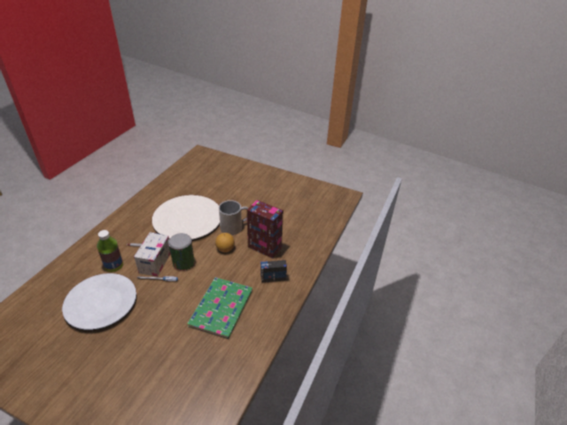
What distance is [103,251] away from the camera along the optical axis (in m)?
1.326

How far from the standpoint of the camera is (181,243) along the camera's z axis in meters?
1.350

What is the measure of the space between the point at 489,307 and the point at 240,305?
1407mm

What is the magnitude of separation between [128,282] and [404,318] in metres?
1.297

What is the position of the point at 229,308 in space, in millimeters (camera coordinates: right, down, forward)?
(-162, 291, 1275)

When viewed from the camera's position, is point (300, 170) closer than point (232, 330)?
No

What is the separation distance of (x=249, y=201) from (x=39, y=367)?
898mm

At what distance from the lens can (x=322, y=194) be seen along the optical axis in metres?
1.753

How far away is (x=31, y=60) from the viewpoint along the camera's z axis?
7.906 feet

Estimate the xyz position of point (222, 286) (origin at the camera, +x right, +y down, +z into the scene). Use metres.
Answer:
(-0.193, 0.235, 1.340)

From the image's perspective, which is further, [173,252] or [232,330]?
[173,252]

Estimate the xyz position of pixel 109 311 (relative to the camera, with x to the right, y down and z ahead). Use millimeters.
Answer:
(-523, 297, 1268)

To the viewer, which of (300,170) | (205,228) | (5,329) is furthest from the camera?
(300,170)

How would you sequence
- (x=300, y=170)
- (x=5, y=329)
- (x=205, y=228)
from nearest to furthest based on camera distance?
(x=5, y=329)
(x=205, y=228)
(x=300, y=170)

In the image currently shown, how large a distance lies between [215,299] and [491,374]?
128.1 centimetres

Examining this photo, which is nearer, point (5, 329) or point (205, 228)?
point (5, 329)

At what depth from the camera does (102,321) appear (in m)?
1.230

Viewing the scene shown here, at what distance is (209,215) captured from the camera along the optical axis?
1616 millimetres

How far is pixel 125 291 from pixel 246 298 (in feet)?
1.251

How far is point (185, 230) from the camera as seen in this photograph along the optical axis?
155.1cm

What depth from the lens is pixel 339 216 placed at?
1.647 m

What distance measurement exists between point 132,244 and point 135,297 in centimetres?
25.1

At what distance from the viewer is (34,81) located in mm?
2461
